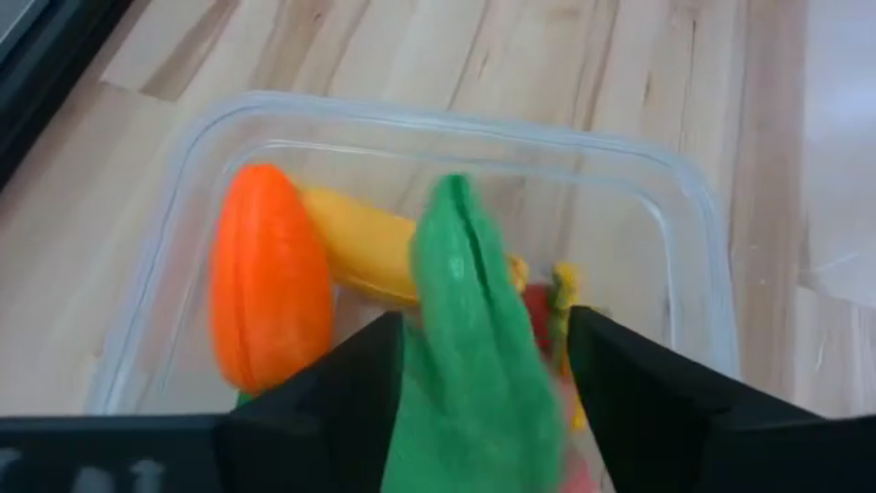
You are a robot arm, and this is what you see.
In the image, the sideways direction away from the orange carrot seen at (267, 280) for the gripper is right.
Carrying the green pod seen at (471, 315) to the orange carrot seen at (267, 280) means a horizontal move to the left in the frame.
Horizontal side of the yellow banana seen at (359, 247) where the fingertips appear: right
